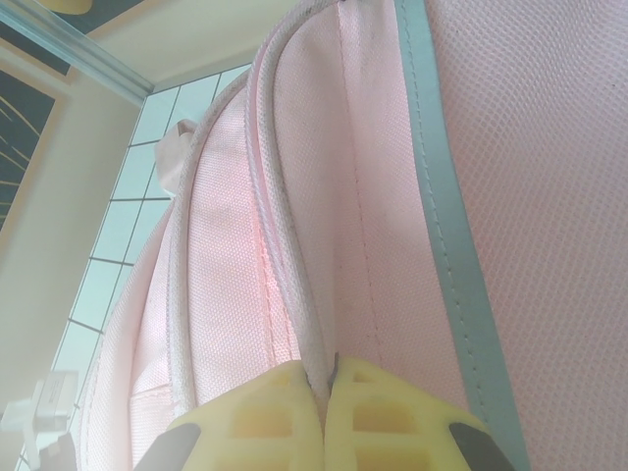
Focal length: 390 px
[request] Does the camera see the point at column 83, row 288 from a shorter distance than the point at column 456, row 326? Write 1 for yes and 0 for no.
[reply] 0
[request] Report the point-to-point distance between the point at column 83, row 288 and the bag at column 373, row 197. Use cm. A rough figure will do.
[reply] 62cm
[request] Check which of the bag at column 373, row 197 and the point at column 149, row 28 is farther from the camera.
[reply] the point at column 149, row 28
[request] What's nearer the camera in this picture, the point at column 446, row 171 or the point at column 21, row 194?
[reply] the point at column 446, row 171
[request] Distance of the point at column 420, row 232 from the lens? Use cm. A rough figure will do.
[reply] 12cm
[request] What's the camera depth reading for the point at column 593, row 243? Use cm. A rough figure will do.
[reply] 11cm
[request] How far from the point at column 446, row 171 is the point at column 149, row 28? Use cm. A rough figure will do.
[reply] 60cm
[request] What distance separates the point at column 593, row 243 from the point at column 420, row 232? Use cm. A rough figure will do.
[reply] 5cm
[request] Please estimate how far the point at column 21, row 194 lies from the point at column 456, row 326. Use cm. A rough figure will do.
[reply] 69cm
